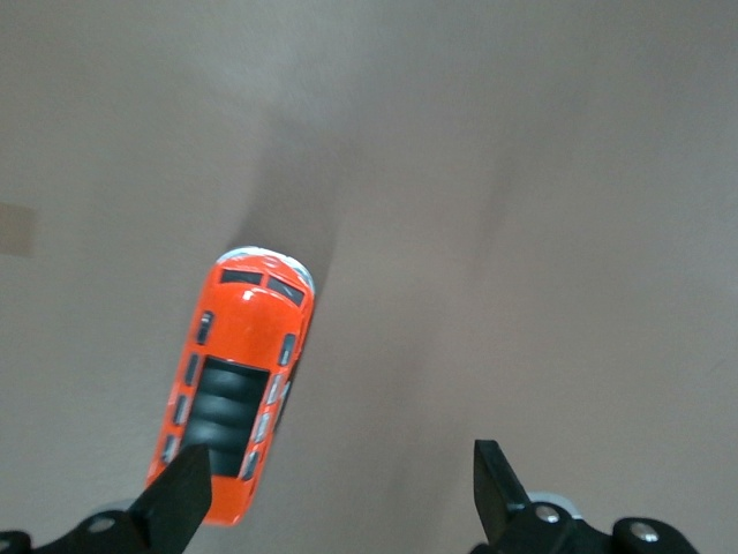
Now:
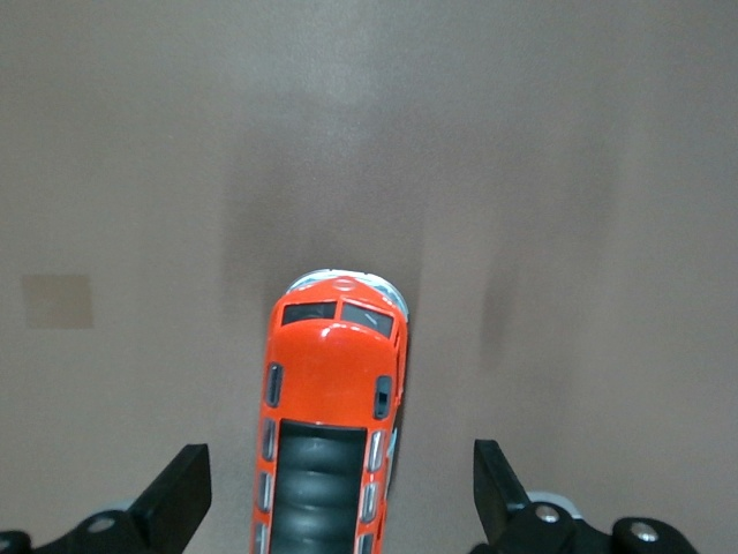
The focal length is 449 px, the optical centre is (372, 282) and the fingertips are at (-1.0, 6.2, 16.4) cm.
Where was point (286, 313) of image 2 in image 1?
[223, 275]
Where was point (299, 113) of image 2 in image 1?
[256, 117]
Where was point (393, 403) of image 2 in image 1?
[294, 354]
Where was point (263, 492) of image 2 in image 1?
[178, 410]
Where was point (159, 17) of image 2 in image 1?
[152, 7]
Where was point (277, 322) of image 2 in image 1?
[214, 280]
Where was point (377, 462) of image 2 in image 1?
[273, 398]
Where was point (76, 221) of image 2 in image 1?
[35, 160]
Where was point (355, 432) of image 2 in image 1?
[261, 372]
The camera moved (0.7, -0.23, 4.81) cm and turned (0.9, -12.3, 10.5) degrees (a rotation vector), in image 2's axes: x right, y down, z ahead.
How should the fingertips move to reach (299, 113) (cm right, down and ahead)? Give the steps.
Match in image 1: (256, 117)
Lens distortion: small
Corrected for the turn = (256, 117) rotated by (-0.9, 12.3, -10.5) degrees = (329, 145)
Parallax in y = 145 − 113 = 32 px
Pixels from centre = 145 − 282 = -137 px
Depth = (focal length × move down − pixels from centre × move ahead) ÷ parallax = (449 × (-0.23) − (-137) × 4.81) ÷ 32 = (-103.27 − (-658.97)) ÷ 32 = 555.7 ÷ 32 = 17.4 cm
Right of the camera = (x − centre x) × depth ÷ focal length = (299 − 372) × 17.4 ÷ 449 = -2.8 cm
Down from the camera = (y − centre y) × depth ÷ focal length = (113 − 282) × 17.4 ÷ 449 = -6.5 cm
Offset = (right, down, depth) − fingertips = (-2.8, -6.5, 17.4) − (-1.0, 6.2, 16.4) = (-1.8, -12.7, 1.0) cm
Between the fingers? no
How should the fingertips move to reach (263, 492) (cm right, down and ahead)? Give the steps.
Match in image 1: (178, 410)
Lens distortion: small
Corrected for the turn = (178, 410) rotated by (-0.9, 12.3, -10.5) degrees = (308, 433)
Parallax in y = 433 − 492 = -59 px
Pixels from centre = 433 − 282 = 151 px
Depth = (focal length × move down − pixels from centre × move ahead) ÷ parallax = (449 × (-0.23) − 151 × 4.81) ÷ (-59) = (-103.27 − 726.31) ÷ (-59) = -829.58 ÷ (-59) = 14.1 cm
Right of the camera = (x − centre x) × depth ÷ focal length = (263 − 372) × 14.1 ÷ 449 = -3.4 cm
Down from the camera = (y − centre y) × depth ÷ focal length = (492 − 282) × 14.1 ÷ 449 = 6.6 cm
Offset = (right, down, depth) − fingertips = (-3.4, 6.6, 14.1) − (-1.0, 6.2, 16.4) = (-2.4, 0.4, -2.3) cm
Between the fingers? maybe
